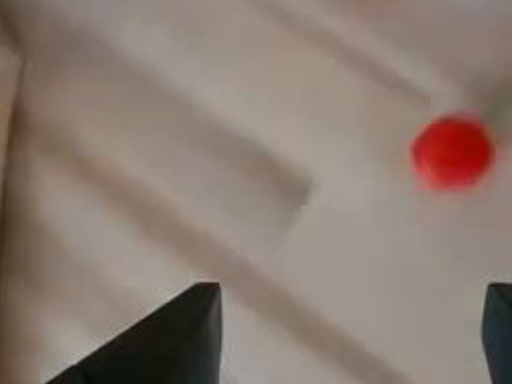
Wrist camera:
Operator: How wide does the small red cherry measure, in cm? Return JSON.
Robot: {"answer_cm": 2.5}
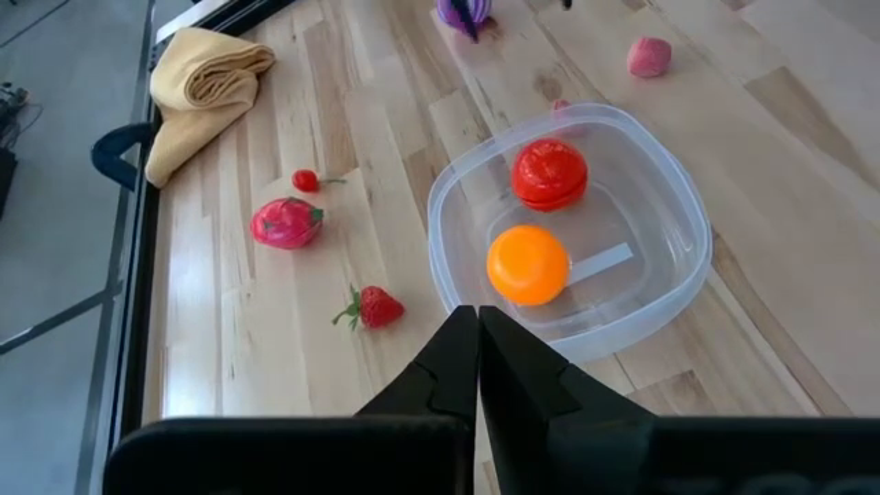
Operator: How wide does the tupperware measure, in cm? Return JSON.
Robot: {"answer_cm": 19.5}
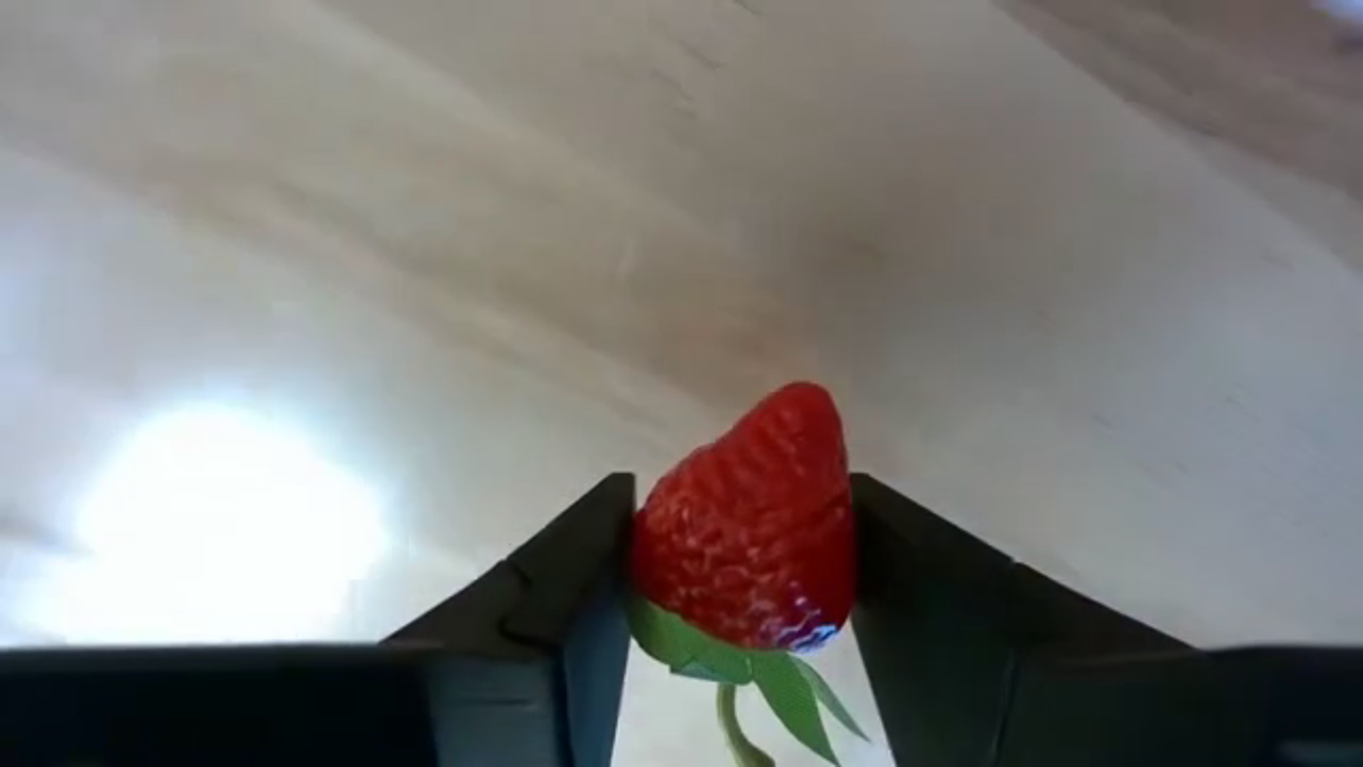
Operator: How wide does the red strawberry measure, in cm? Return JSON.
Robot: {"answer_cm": 2.8}
